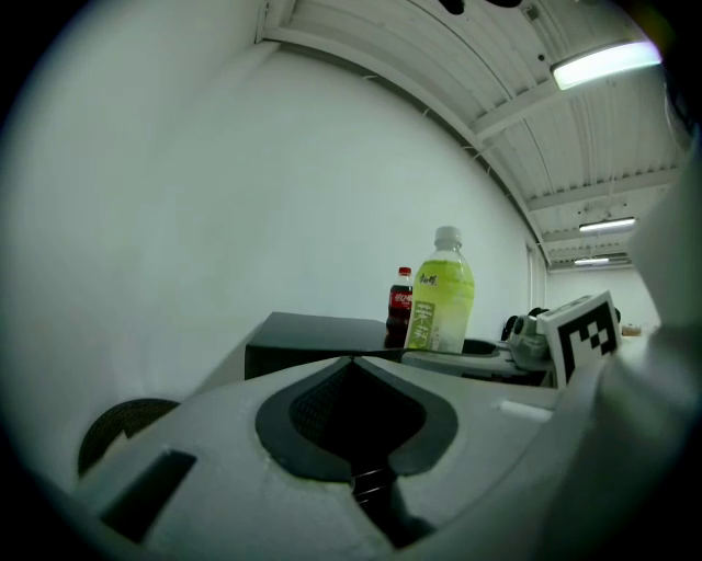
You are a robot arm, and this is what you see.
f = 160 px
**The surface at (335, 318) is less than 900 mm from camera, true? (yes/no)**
yes

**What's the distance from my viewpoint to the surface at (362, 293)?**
about 70.7 cm

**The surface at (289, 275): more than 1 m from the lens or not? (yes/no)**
no

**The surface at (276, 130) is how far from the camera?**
about 56.1 cm

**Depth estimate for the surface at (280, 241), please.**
about 57.5 cm

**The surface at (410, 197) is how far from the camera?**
about 86.2 cm

